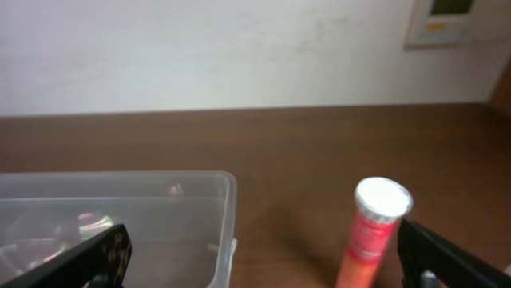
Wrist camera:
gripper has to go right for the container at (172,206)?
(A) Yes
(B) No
B
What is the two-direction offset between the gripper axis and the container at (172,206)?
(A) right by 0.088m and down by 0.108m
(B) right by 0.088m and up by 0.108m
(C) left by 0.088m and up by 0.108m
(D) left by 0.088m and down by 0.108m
D
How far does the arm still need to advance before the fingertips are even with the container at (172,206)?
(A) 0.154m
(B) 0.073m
A
